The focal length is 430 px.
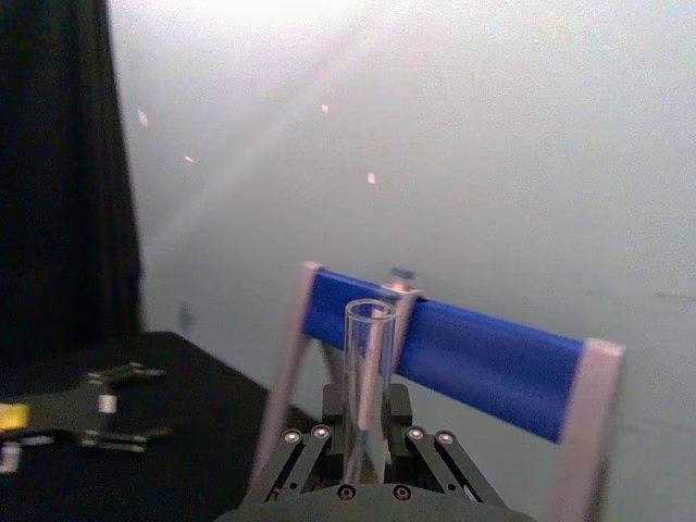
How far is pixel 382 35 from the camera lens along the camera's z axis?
1.542 feet

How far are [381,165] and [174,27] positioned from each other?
1.716 feet

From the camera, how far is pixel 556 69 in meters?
0.359

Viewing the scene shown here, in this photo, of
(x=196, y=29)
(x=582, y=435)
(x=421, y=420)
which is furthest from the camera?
(x=196, y=29)

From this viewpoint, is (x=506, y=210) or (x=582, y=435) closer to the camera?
(x=582, y=435)

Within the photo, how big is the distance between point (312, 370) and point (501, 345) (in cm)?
38.6

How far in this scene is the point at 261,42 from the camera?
608 millimetres

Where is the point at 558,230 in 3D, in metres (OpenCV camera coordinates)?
(0.189, -0.028, 0.379)

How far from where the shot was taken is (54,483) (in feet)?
1.623

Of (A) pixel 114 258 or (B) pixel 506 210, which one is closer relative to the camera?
(B) pixel 506 210

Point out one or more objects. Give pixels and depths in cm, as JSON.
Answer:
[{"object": "test tube", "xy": [367, 371], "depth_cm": 13.9}]

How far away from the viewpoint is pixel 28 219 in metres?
0.856

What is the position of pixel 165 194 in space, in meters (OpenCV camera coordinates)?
(-0.366, -0.137, 0.870)

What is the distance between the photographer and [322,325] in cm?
42.8

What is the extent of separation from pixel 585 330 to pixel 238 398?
1.707 ft

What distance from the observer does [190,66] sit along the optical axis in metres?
0.738

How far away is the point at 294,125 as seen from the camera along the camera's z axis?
589 mm

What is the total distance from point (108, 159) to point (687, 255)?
3.299ft
